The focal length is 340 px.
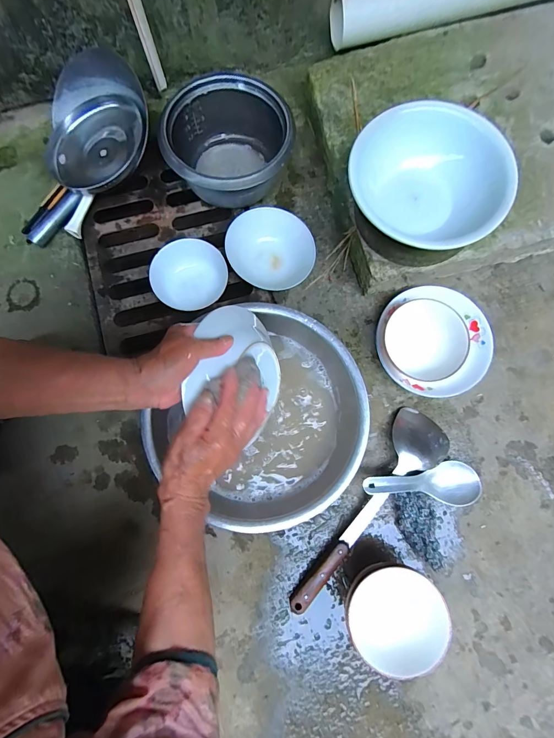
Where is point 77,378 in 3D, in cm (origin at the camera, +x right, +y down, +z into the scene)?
(-18.8, 1.0, 31.7)

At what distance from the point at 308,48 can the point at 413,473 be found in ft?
2.729

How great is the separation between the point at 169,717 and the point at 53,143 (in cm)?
84.9

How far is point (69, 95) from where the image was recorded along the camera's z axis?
61.7cm

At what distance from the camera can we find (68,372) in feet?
1.022

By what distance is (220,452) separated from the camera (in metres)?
0.347

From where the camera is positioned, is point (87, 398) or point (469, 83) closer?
point (87, 398)

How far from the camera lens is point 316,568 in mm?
508

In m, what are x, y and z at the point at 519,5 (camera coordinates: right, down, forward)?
(0.449, -0.672, 0.646)

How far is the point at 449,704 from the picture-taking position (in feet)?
1.592

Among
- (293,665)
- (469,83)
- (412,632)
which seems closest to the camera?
(412,632)

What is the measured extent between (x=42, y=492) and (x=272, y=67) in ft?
2.998

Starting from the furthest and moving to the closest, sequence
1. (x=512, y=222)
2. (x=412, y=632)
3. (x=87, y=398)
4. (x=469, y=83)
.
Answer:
1. (x=469, y=83)
2. (x=512, y=222)
3. (x=412, y=632)
4. (x=87, y=398)

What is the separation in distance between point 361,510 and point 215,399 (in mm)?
317

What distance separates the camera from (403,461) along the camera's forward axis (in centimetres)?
52.9

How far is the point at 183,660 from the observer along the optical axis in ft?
0.872

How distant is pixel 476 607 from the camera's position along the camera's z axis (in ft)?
1.668

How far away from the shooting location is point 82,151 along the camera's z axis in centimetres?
63.3

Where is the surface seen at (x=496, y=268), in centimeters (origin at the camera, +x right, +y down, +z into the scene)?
(39.9, -18.2, 62.6)

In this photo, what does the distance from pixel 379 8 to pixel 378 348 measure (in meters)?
0.601

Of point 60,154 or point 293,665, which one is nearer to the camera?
point 293,665

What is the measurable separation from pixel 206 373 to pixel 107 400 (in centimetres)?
10.4

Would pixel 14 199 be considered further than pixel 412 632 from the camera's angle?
Yes
